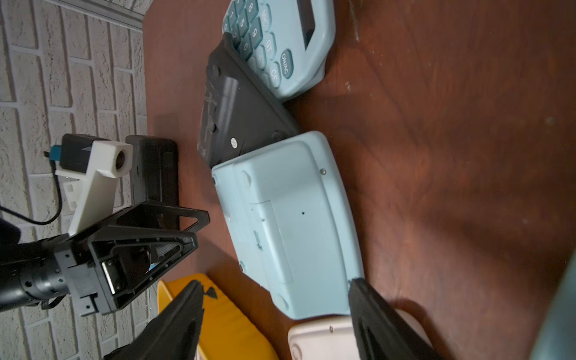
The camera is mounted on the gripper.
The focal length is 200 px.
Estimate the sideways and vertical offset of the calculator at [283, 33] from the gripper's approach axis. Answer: right 0.2 centimeters, then up 10.9 centimeters
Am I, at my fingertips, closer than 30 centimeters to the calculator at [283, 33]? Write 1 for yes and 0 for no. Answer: 1
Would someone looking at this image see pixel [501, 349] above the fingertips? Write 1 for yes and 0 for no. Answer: 0
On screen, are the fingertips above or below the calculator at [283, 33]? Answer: below
